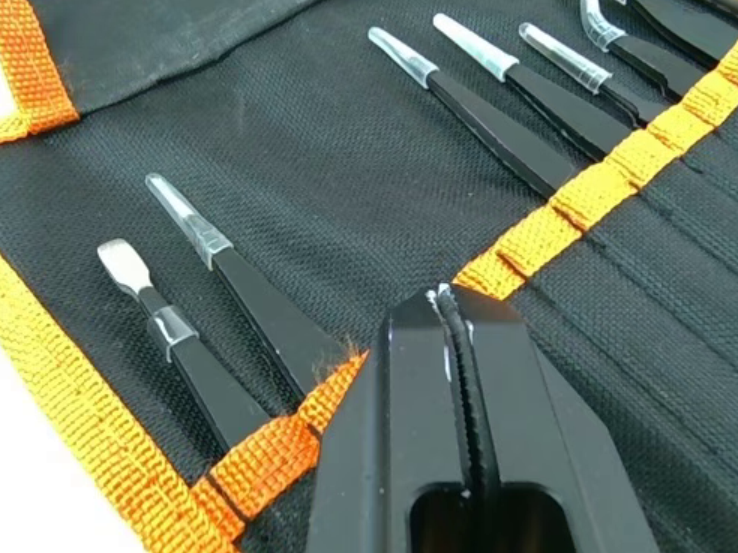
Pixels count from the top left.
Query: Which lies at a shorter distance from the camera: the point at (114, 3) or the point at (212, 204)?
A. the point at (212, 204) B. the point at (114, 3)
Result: A.
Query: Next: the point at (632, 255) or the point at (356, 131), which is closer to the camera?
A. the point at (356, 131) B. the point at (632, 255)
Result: B.
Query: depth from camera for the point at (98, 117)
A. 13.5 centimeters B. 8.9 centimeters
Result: A.
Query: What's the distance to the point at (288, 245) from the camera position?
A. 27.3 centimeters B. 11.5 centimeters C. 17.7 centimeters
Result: B.
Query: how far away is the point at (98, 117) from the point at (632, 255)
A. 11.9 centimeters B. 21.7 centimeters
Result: A.
